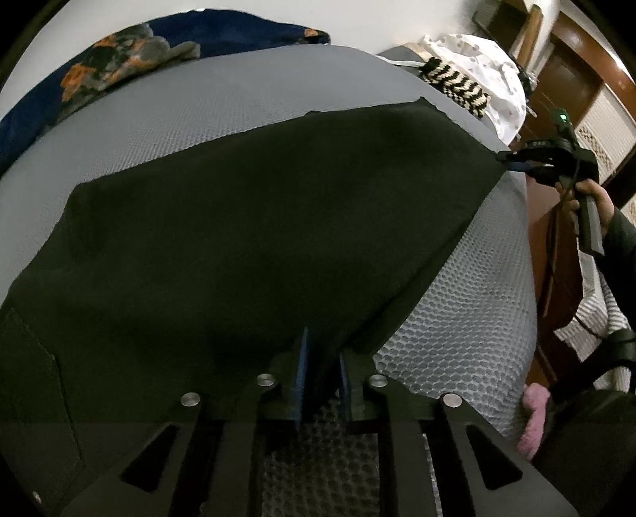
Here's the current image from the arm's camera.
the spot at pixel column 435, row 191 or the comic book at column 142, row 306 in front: Not visible.
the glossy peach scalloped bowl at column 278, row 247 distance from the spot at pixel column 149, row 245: No glossy peach scalloped bowl in this image.
